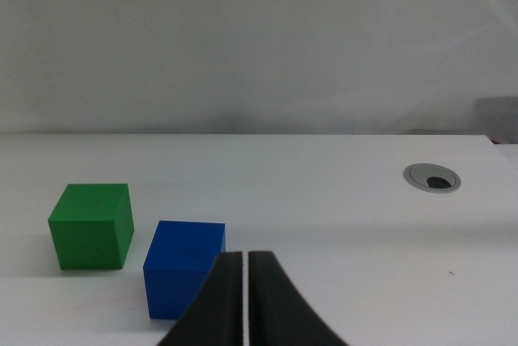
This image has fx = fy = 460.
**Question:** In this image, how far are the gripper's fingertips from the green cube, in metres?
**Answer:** Straight-line range from the fingertips to the green cube: 0.253 m.

